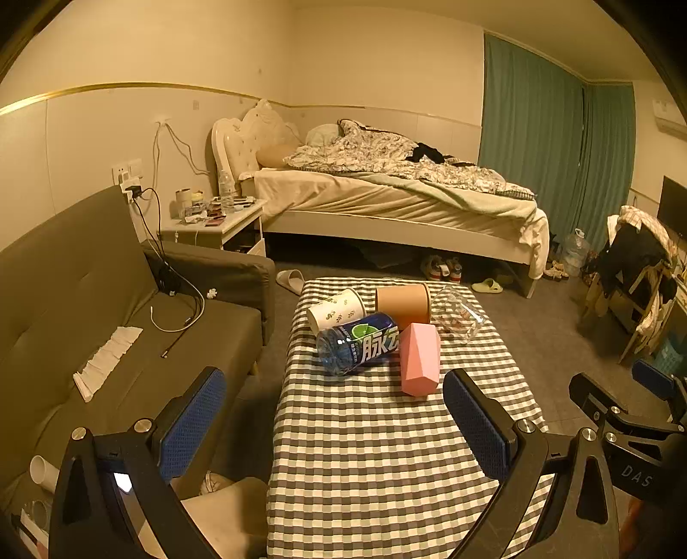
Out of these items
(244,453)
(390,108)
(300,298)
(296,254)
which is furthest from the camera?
(390,108)

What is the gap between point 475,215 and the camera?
1.302 metres

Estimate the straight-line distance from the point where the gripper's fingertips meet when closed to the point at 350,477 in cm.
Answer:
21.2

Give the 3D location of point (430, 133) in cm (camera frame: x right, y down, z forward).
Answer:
(103.1, -172.7, 231.4)

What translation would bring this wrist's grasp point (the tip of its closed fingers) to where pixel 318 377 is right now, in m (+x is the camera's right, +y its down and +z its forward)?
(-0.023, 0.086, 0.241)

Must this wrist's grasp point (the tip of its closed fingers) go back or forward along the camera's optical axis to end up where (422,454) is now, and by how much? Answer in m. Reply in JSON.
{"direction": "forward", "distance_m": 0.142}

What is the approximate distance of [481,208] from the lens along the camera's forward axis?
1.246 metres

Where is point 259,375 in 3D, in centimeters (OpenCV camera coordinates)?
(-28.9, 31.3, 96.2)

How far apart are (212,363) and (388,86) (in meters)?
2.928

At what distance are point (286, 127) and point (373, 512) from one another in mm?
2694

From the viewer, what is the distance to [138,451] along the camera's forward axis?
0.167 feet

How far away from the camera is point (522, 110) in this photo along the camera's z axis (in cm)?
191.0

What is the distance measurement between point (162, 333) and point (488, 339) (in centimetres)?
87.3

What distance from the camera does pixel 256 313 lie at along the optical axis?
84.2 centimetres

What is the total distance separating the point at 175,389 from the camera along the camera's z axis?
0.547 metres

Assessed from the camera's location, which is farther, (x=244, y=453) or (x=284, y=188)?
(x=284, y=188)

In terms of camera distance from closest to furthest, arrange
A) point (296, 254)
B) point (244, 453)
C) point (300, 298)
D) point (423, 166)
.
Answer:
point (300, 298) < point (244, 453) < point (423, 166) < point (296, 254)

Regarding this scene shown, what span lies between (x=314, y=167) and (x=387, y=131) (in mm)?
868

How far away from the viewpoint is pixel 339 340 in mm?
352

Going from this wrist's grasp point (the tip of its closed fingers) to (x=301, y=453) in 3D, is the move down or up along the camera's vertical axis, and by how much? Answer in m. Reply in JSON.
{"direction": "down", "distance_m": 0.155}

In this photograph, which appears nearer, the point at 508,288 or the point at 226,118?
the point at 226,118

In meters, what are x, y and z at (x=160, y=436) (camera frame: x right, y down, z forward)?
(-0.054, 0.044, 0.060)

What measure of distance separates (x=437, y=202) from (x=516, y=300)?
2.882 ft

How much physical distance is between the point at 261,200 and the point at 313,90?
191.2 cm

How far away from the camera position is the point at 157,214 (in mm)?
1002

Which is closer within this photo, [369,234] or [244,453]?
[244,453]

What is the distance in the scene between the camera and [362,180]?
1.380m
